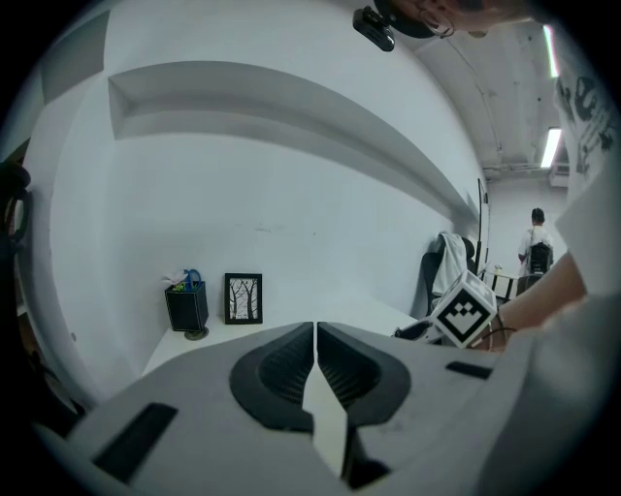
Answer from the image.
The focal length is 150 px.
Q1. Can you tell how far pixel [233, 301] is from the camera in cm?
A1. It's about 38.8 cm away.

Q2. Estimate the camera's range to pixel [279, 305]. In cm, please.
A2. Estimated at 48.3 cm.

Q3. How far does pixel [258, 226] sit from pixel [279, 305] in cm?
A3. Straight line: 27.9 cm.

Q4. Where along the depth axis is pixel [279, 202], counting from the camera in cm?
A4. 45.0 cm from the camera.

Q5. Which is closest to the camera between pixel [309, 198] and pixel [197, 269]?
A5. Pretty sure it's pixel [197, 269].

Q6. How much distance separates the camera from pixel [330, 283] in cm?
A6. It's 56.0 cm away.

